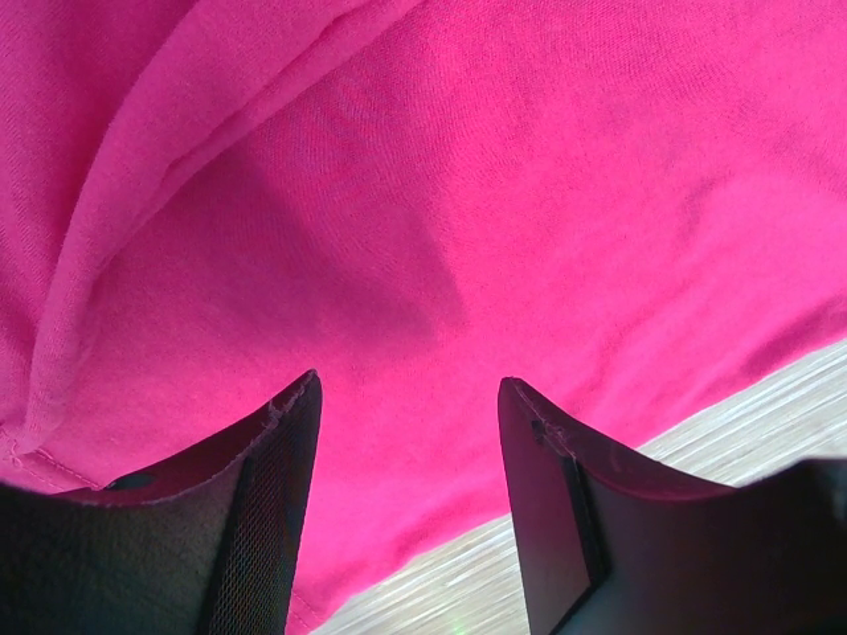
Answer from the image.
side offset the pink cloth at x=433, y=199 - 0.6 centimetres right
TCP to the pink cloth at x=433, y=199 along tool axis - 3.7 centimetres
